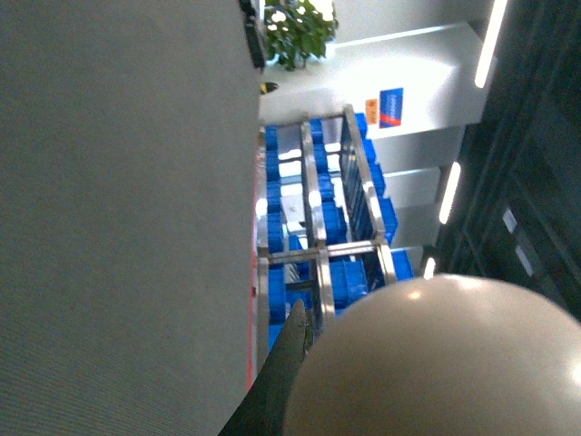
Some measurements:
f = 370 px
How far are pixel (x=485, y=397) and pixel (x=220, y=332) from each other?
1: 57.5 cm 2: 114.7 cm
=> 1
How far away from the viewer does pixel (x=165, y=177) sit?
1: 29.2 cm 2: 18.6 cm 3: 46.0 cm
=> 3
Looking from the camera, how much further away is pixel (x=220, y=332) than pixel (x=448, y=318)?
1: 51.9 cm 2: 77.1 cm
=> 1
